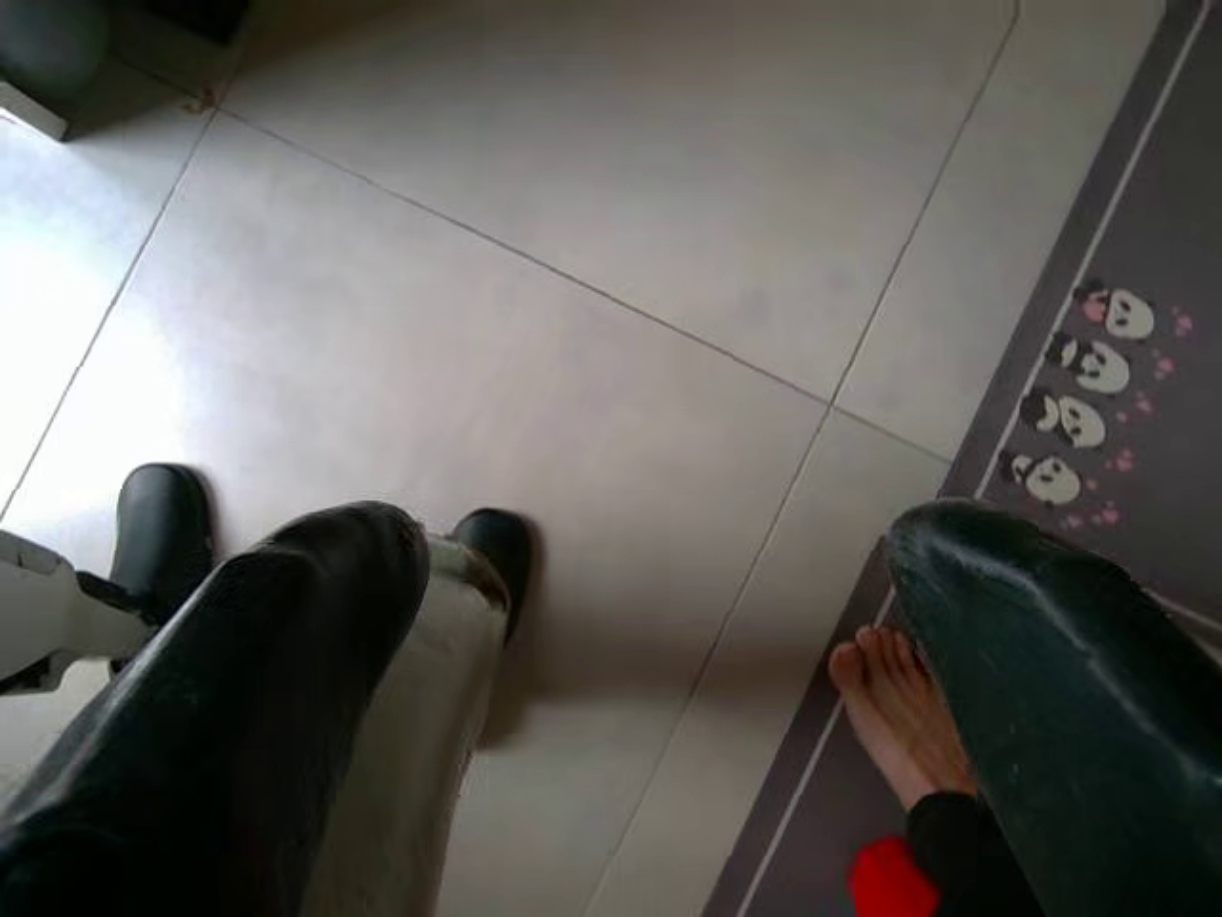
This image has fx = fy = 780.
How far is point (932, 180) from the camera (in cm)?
66.4
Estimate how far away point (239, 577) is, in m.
0.070
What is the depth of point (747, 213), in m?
0.658
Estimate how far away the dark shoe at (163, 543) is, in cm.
61.2
